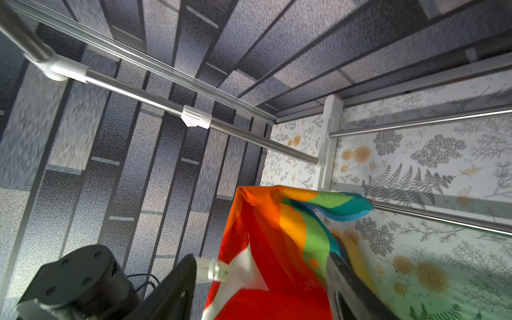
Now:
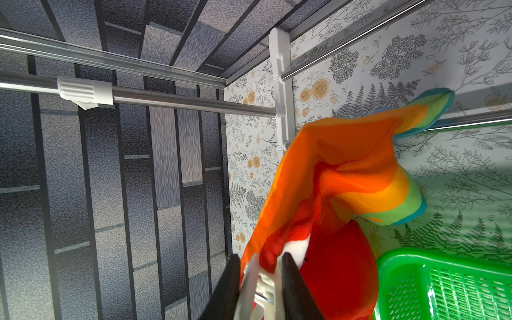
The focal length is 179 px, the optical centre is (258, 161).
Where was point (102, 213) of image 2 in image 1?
[151, 199]
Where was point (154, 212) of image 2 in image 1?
[187, 211]
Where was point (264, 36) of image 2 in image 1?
[321, 97]
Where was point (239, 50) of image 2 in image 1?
[297, 101]
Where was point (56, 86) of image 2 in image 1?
[182, 111]
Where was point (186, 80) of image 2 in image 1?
[245, 111]
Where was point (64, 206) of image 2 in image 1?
[128, 184]
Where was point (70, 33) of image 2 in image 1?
[180, 63]
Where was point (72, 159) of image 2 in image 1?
[147, 149]
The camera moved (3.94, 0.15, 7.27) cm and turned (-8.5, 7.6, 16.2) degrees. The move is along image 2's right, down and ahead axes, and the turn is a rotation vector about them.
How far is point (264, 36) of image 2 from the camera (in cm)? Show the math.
In image 1: (321, 97)
Lens distortion: small, but non-square pixels can throw off triangulation
Depth ≈ 50.4 cm
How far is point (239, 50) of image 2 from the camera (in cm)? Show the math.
In image 1: (297, 101)
Lens distortion: small, but non-square pixels can throw off triangulation
Depth ≈ 56.3 cm
